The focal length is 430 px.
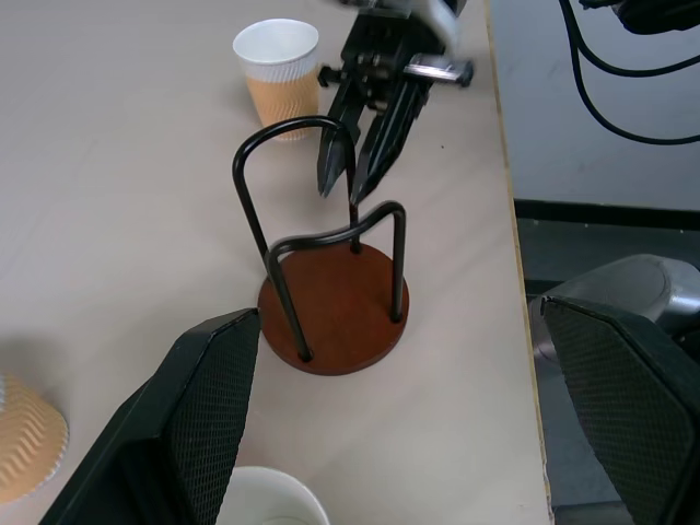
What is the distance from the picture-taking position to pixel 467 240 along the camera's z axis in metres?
0.326

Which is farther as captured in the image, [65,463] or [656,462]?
[65,463]

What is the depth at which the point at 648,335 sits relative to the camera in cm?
7.5

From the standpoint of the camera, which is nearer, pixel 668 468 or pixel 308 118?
pixel 668 468

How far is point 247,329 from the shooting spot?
95mm

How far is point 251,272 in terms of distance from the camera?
310 millimetres

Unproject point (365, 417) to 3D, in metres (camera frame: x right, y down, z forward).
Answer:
(0.010, 0.093, 0.261)

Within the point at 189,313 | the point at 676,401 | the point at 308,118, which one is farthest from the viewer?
the point at 189,313

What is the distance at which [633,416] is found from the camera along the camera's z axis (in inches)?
2.80

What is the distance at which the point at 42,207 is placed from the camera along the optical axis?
1.155 feet

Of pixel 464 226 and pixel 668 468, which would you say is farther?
pixel 464 226

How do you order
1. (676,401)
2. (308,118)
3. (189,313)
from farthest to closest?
(189,313), (308,118), (676,401)

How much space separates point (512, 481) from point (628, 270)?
0.267 meters

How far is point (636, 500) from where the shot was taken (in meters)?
0.071

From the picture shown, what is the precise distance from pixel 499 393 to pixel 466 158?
0.198m

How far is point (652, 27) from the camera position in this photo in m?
0.293

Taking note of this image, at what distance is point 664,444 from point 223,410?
0.072 m

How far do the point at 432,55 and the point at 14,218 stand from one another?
34.8cm

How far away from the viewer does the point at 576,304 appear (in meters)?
0.091

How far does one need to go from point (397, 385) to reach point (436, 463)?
50mm

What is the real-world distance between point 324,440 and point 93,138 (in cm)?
34.5

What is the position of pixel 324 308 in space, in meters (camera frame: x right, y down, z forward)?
(-0.017, 0.030, 0.289)

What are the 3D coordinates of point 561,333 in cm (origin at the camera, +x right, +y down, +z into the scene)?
(4.8, 1.6, 9.7)
